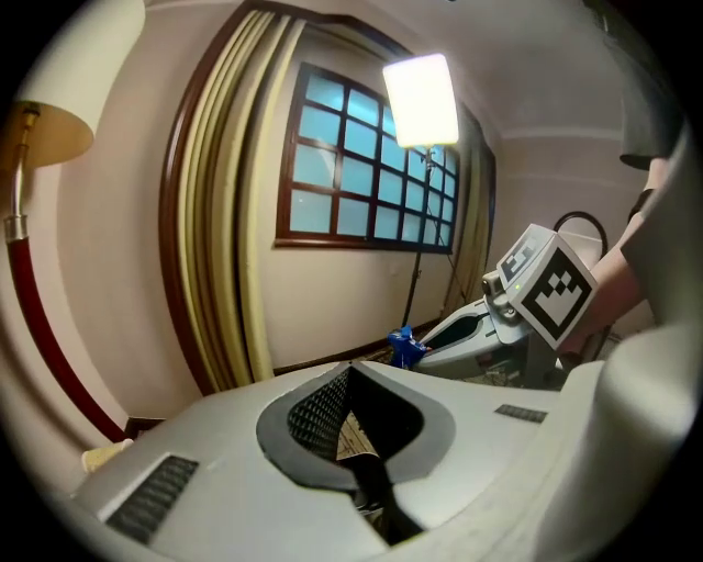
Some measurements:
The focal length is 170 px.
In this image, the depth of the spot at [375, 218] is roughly 106.3 centimetres.
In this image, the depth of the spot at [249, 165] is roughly 43.2 centimetres.
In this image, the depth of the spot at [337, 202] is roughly 90.8 centimetres.
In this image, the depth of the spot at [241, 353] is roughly 57.0 centimetres.
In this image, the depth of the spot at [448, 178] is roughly 135.5 centimetres.
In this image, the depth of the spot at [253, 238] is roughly 49.9 centimetres.
